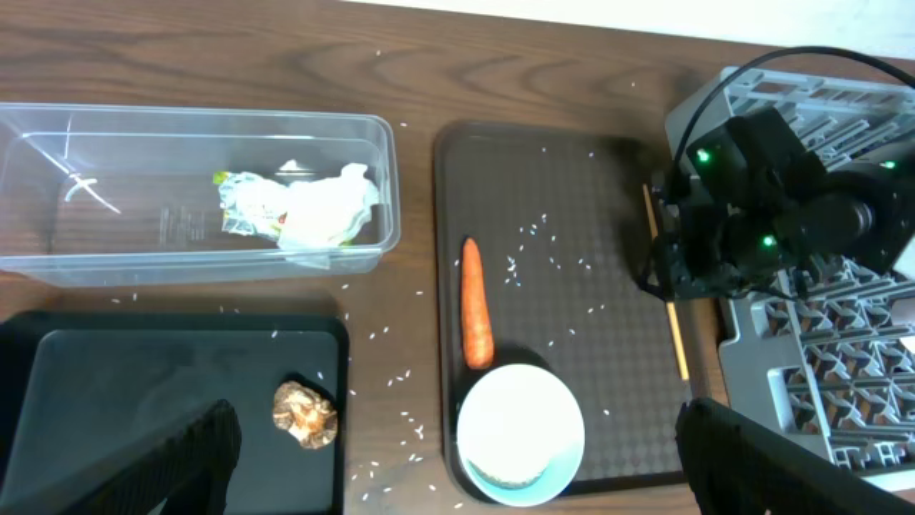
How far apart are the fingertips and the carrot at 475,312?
Around 0.369 m
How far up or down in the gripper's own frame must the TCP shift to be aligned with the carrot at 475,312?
Down: 0.180 m
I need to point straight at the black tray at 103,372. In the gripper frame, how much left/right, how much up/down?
Left: 0.309 m; down: 0.191 m
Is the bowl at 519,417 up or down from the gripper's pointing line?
Down
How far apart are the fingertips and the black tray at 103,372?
Around 0.436 m
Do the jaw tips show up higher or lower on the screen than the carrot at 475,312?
Lower
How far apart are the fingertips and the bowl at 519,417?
Around 0.374 m
